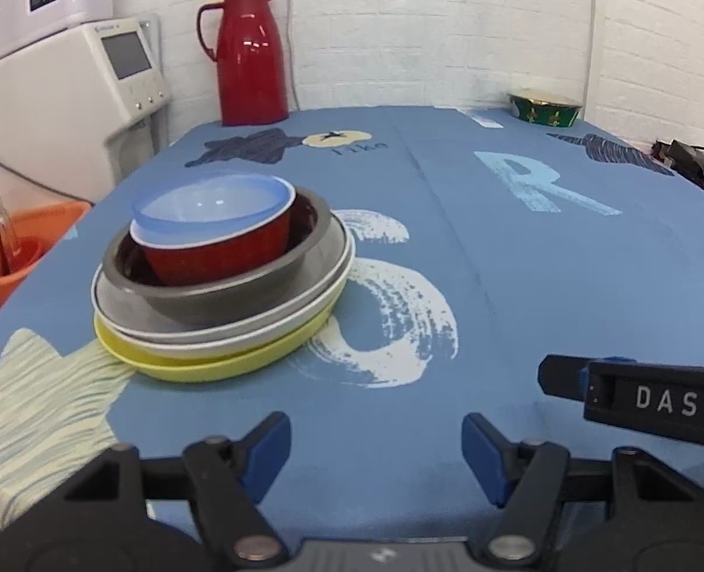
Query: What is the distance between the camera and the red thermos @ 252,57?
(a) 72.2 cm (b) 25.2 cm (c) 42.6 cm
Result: a
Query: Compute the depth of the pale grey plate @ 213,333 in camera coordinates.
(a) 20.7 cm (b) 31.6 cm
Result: a
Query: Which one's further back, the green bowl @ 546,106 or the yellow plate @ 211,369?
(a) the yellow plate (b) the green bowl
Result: b
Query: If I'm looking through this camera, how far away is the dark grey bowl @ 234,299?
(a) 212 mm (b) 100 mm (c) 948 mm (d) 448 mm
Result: a
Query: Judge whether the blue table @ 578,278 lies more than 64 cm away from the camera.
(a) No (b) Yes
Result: a
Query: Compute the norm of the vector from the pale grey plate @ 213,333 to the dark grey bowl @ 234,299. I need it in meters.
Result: 0.020 m
